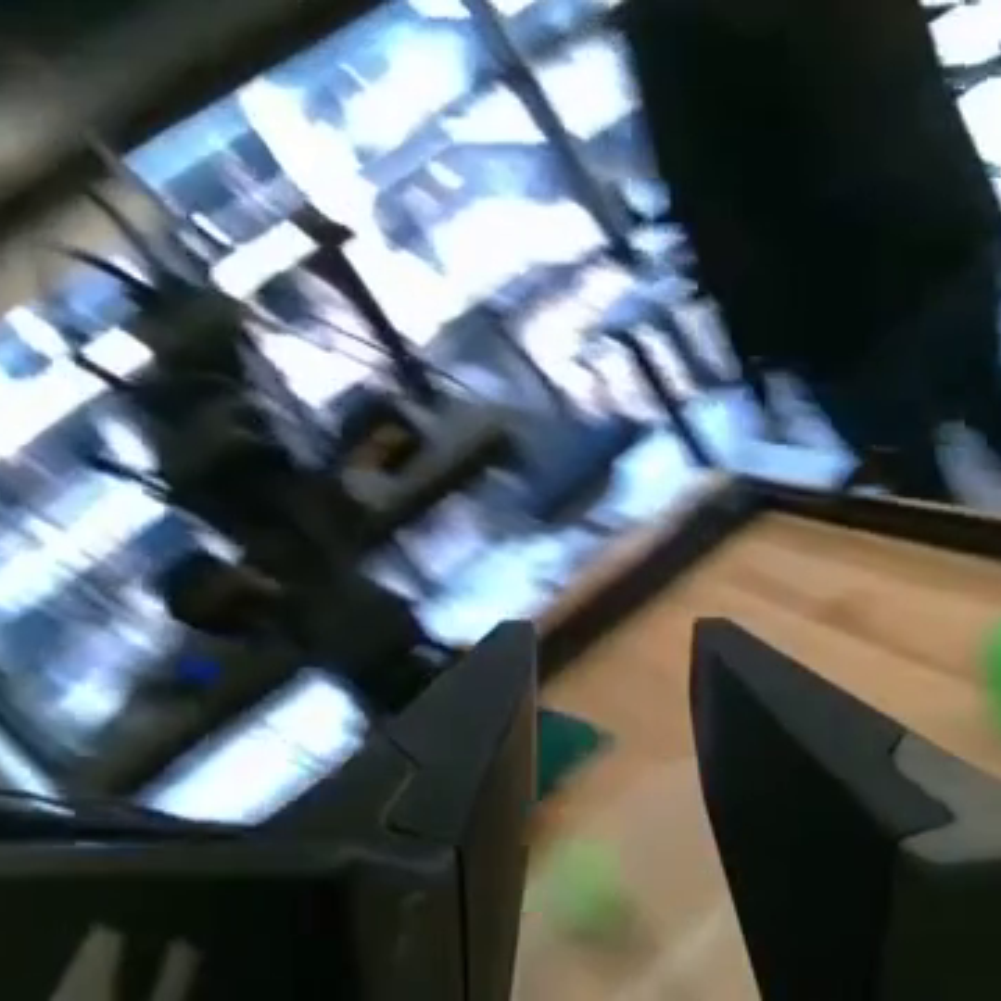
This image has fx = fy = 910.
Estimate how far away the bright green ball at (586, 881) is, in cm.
52.4
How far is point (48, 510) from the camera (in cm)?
332.0
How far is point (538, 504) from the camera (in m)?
2.77
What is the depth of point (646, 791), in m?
0.58
